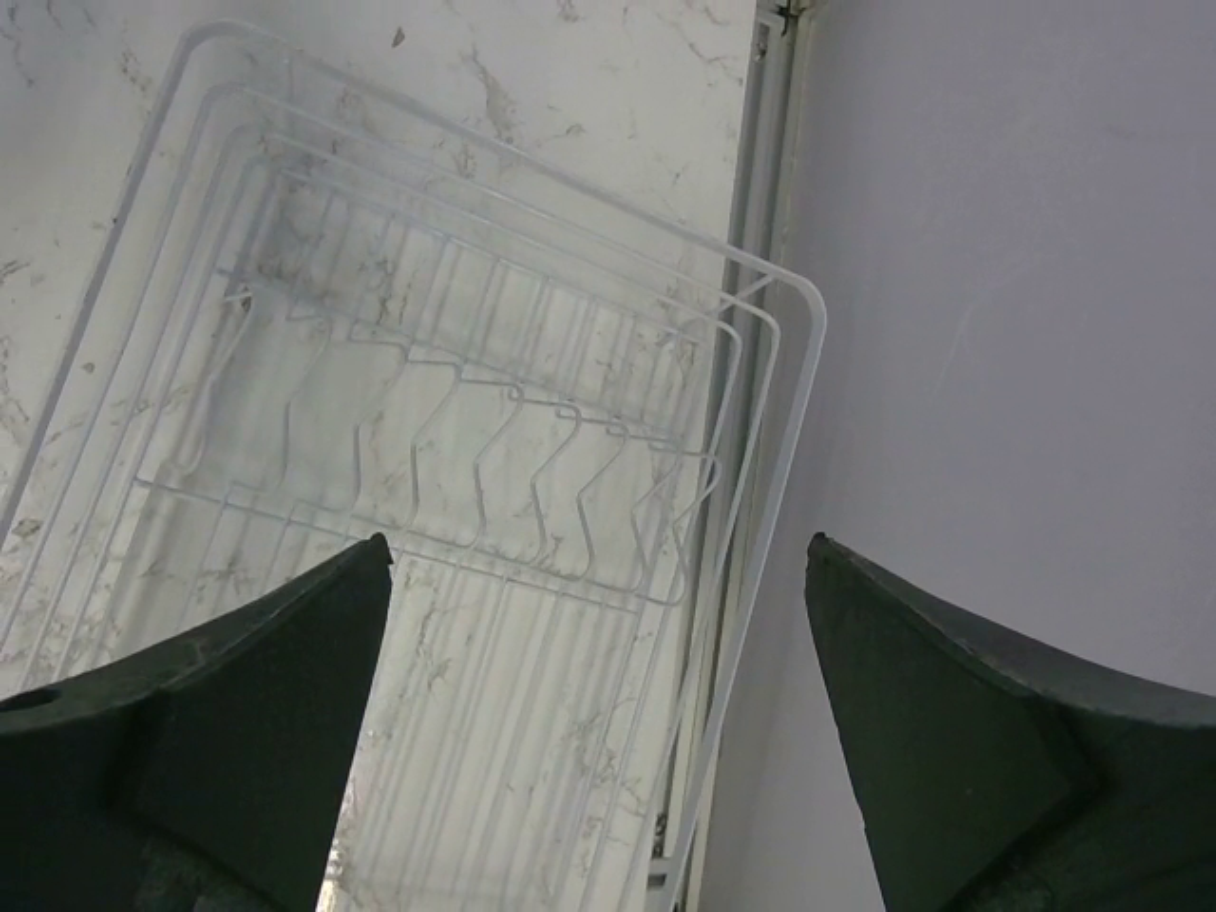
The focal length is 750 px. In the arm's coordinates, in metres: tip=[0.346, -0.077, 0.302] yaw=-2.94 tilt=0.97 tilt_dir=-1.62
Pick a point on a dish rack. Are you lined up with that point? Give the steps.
Dish rack: pixel (361, 322)
Where the gripper would land if it went straight down: (425, 526)
Offset right in the image ~ -0.036 m
Offset up in the image ~ 0.114 m
Image right, in the arm's axes = (cos(yaw), sin(yaw)) = (cos(-2.94), sin(-2.94)) = (-0.980, -0.200)
Image up, in the arm's axes = (-sin(yaw), cos(yaw)) = (0.200, -0.980)
Move = offset right * image right + offset up * image up = -0.036 * (-0.980, -0.200) + 0.114 * (0.200, -0.980) = (0.058, -0.105) m
Goal = tip + move = (0.346, -0.077) + (0.058, -0.105) = (0.404, -0.182) m
Distance to move = sqrt(0.058**2 + (-0.105)**2) = 0.120 m
Lined up (within 0.02 m)? 0.120 >= 0.02, so no
